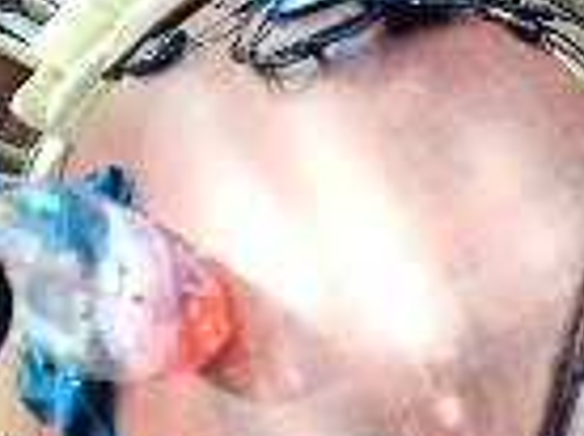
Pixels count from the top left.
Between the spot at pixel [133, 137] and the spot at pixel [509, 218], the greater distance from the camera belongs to the spot at pixel [133, 137].
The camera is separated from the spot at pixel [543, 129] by 0.167 m.
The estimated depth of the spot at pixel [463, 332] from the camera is 0.130 m.
